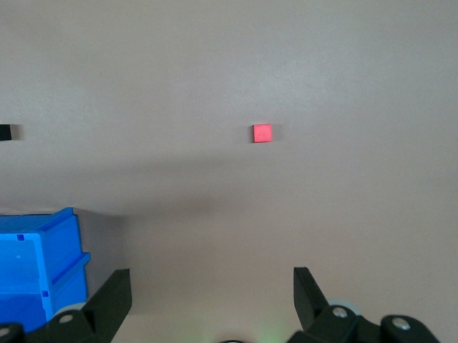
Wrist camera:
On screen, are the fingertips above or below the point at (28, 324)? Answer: Above.
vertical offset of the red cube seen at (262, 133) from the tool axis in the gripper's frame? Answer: Up 93 mm.
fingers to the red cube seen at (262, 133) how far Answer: Roughly 437 mm.
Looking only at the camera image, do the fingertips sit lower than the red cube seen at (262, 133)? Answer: Yes.
